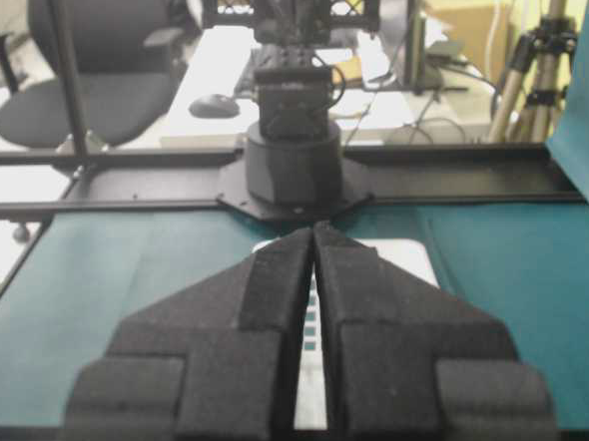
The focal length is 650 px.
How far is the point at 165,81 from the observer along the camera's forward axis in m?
1.988

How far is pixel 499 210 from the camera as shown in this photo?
32.14 inches

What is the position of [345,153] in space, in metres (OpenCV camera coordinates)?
(0.073, -0.096, 0.925)

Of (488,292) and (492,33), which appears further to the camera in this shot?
(492,33)

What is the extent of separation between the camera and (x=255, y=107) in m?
1.196

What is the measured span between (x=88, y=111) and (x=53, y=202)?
106.0 cm

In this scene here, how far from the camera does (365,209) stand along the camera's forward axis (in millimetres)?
811

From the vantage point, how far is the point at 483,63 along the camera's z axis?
2121 millimetres

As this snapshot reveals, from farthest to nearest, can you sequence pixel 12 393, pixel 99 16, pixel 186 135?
pixel 99 16 → pixel 186 135 → pixel 12 393

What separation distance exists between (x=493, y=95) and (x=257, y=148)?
60.8 centimetres

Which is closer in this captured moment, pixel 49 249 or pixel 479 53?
pixel 49 249

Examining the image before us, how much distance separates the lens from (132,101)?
6.108 ft

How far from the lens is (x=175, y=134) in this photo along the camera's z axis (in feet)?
3.640

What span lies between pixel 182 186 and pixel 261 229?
15.7 cm

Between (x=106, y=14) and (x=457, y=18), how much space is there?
3.555 ft

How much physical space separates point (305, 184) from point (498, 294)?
251 millimetres

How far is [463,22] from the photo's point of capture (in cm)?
206.0

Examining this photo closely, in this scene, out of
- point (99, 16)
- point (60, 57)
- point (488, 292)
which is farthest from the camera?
point (99, 16)

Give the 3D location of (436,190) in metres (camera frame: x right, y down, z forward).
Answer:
(0.187, -0.040, 0.852)

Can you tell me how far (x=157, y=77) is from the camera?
6.652 feet

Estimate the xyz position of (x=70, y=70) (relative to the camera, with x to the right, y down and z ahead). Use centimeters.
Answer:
(-30.7, -20.6, 89.1)

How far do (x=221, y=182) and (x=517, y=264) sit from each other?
374 millimetres

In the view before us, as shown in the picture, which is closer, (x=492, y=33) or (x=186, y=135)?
(x=186, y=135)
